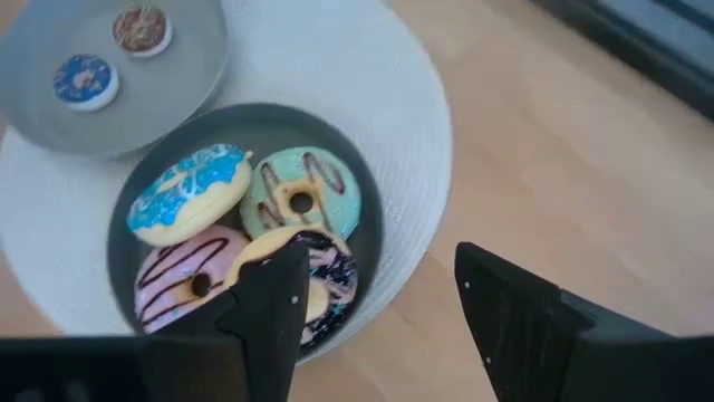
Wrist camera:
Prompt: How far left or right of the fingertips is the grey plate at x=60, y=28?
[A] left by 28.3 centimeters
[B] right by 28.3 centimeters
Response: A

Prompt: the depth at the grey plate at x=60, y=28?
[A] 15.1 centimeters
[B] 72.0 centimeters
[C] 33.0 centimeters
Response: C

